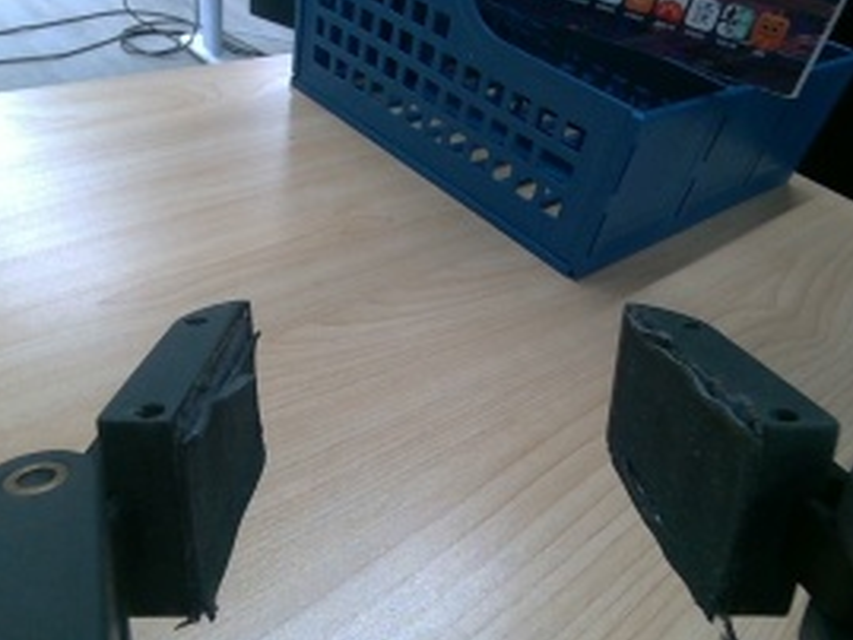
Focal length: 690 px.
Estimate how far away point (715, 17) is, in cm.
31.1
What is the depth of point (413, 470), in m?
0.248
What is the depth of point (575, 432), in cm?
27.5
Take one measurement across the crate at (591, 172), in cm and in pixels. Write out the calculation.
Real span ≈ 32.7 cm
Opposite edges: (312, 97), (791, 174)
Apparent span = √((791 - 312)² + (174 - 97)²) = 485 px
